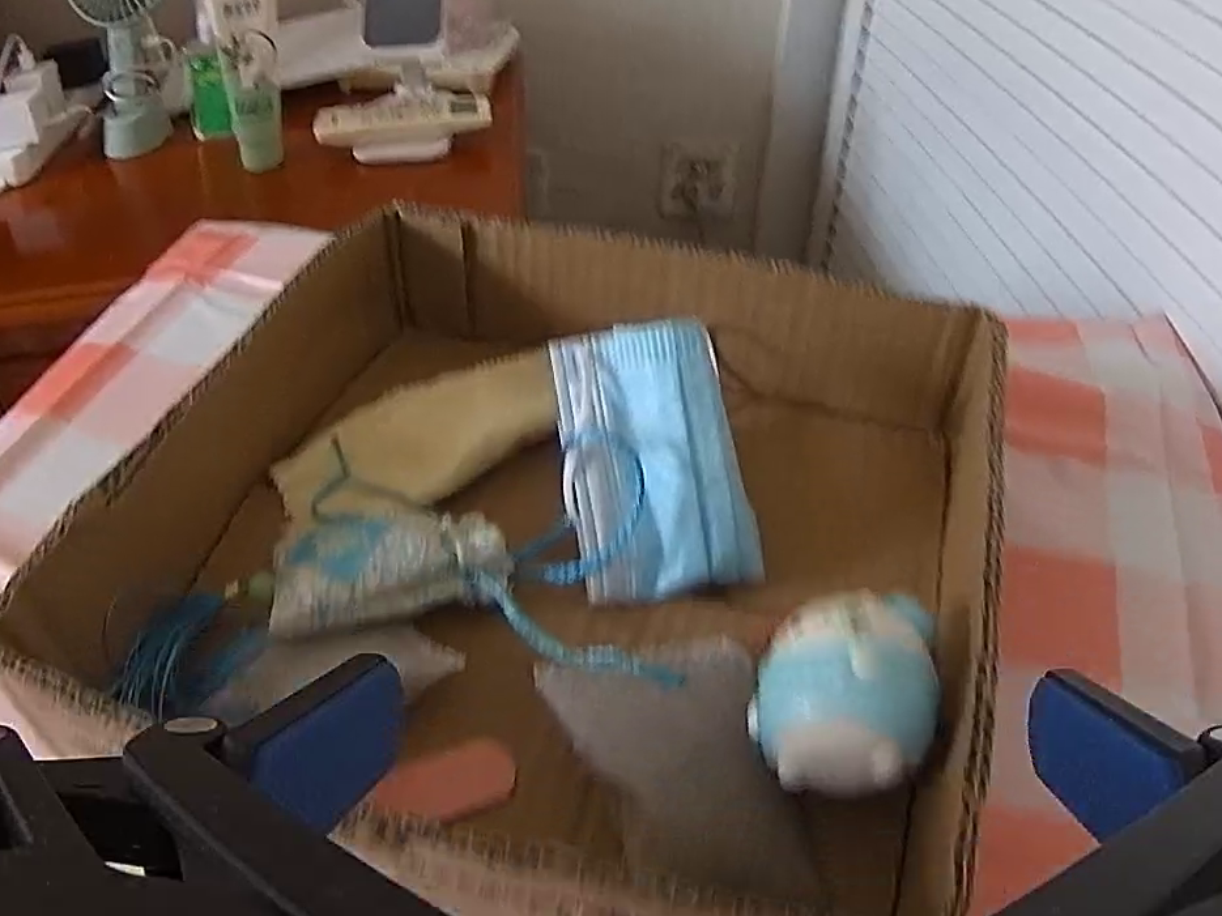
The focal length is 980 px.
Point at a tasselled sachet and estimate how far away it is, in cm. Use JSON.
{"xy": [375, 569], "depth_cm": 27.3}
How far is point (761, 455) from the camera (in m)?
0.375
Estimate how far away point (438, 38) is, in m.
0.665
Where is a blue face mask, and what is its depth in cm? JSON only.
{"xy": [656, 451], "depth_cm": 30.1}
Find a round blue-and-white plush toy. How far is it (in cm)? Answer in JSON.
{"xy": [848, 699], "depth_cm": 23.0}
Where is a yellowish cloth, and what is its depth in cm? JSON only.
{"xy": [441, 438], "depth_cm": 33.6}
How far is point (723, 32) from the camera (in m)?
0.951
